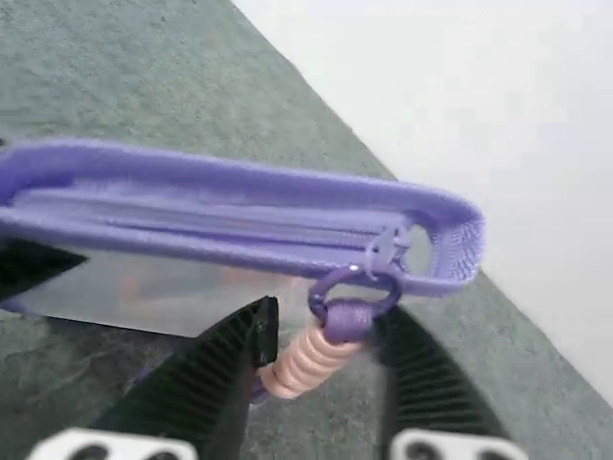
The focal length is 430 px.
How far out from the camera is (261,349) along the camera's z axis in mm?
109

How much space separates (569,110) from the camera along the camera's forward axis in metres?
0.390

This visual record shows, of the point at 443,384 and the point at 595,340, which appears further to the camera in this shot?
the point at 595,340

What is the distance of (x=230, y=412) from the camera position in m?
0.084

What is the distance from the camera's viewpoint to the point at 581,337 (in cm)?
46.6

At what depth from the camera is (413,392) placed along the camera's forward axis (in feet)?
0.284

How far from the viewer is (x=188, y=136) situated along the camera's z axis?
1.251 ft

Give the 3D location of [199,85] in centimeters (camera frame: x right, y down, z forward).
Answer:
(-11.4, -14.2, 42.5)

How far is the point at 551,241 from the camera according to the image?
1.456ft

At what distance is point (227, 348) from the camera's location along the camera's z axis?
0.099 m

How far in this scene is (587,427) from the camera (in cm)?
43.0

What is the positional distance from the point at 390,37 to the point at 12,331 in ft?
1.369

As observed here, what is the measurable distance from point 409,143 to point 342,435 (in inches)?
12.56

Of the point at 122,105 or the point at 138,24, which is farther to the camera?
the point at 138,24

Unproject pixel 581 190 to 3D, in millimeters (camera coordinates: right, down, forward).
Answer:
(251, -38, 409)

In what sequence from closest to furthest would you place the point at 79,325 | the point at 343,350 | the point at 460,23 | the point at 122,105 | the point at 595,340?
the point at 343,350, the point at 79,325, the point at 122,105, the point at 460,23, the point at 595,340

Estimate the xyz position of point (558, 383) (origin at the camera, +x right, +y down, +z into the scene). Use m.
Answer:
(0.250, 0.158, 0.446)

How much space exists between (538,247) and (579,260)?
0.039 meters

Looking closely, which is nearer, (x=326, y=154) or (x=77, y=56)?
(x=77, y=56)

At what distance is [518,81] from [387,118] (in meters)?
0.140

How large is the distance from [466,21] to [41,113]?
37.3cm

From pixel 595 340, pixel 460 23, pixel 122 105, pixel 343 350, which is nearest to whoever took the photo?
pixel 343 350
